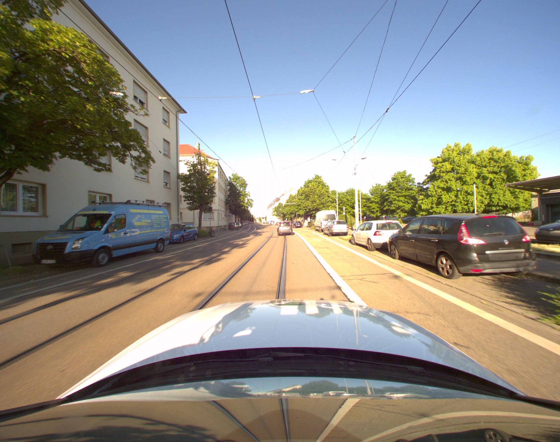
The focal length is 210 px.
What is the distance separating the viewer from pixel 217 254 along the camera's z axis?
10057 millimetres

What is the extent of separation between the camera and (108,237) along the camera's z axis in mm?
8451

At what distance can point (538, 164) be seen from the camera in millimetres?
31702

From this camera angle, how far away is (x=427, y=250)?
6.01m

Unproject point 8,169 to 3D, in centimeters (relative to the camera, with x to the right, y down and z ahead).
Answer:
(-861, -156, 654)

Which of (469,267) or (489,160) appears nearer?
(469,267)

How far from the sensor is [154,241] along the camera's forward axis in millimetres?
11370

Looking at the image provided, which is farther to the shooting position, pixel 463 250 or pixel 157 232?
pixel 157 232

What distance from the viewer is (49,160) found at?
7547 mm

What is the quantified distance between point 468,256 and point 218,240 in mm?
17000

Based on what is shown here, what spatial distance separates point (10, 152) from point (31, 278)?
3966mm

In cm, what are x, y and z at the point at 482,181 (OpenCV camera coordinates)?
(3200, -615, 3376)

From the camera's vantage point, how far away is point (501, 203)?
1212 inches

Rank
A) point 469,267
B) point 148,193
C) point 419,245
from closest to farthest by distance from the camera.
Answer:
point 469,267
point 419,245
point 148,193

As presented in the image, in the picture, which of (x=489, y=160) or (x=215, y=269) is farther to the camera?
(x=489, y=160)

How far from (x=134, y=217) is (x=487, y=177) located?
44.7 meters

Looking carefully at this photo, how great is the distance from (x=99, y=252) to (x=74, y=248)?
74cm

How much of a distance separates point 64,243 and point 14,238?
4.74 meters

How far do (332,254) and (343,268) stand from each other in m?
2.80

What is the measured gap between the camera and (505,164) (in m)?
32.1

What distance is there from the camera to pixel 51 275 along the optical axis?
23.8 ft

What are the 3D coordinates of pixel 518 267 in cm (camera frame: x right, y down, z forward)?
(524, 104, 468)

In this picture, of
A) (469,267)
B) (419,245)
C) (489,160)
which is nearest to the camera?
(469,267)
